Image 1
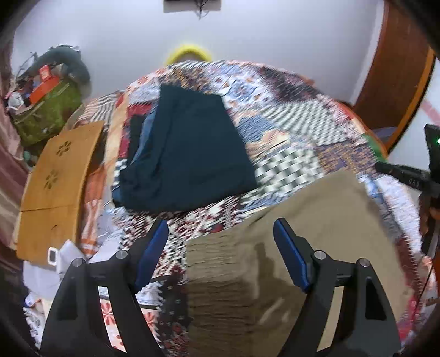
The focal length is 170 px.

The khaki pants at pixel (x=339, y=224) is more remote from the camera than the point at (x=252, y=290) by 4.1 cm.
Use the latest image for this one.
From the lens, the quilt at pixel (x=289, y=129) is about 36.0 cm away.
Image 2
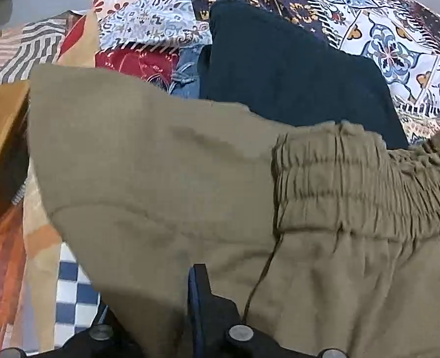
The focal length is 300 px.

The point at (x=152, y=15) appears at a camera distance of 30.9 cm.
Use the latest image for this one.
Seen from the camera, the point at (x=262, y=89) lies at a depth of 18.9 cm.
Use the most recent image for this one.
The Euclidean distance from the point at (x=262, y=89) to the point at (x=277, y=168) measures 7.4 cm.
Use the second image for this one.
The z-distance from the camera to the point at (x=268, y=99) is 18.8 cm.
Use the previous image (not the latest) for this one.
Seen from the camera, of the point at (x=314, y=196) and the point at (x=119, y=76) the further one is the point at (x=119, y=76).
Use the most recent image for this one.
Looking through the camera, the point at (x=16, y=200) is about 30.7 cm away.
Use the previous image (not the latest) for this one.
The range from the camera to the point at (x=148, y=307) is 18.2 cm.
